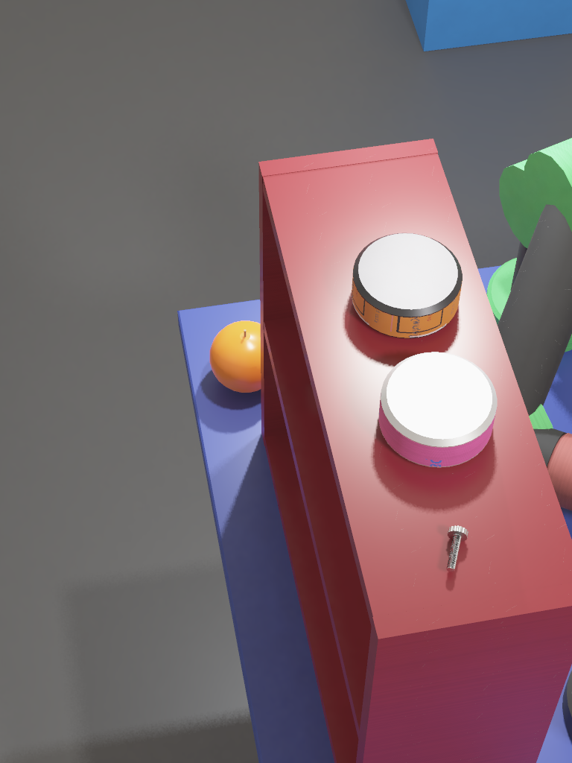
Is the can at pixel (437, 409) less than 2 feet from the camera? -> Nope
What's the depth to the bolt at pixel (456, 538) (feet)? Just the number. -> 3.5
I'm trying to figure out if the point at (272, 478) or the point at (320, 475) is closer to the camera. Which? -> point at (320, 475)
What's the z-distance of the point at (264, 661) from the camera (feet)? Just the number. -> 4.8
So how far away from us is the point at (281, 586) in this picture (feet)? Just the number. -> 5.0
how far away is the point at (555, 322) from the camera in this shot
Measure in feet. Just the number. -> 4.9
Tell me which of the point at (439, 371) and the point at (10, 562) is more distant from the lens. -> point at (10, 562)
